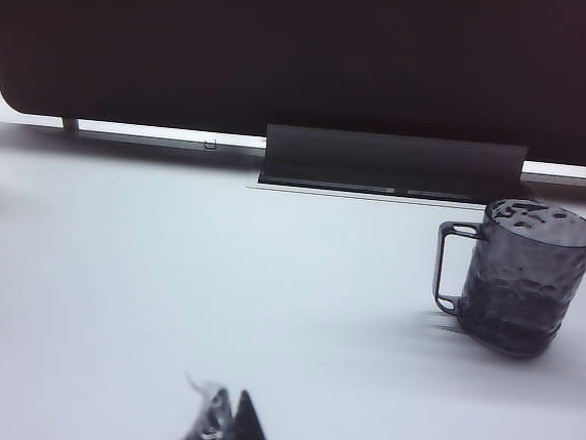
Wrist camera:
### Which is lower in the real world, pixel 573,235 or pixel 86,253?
pixel 86,253

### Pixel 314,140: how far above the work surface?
0.041 m

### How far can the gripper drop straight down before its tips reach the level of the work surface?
0.166 m

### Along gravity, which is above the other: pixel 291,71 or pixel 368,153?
pixel 291,71

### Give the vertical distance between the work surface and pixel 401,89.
0.115 m

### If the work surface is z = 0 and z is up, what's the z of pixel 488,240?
0.083 m

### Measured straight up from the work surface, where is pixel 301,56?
0.148 m

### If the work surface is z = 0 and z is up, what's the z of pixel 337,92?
0.104 m

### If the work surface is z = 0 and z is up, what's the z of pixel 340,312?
0.000 m

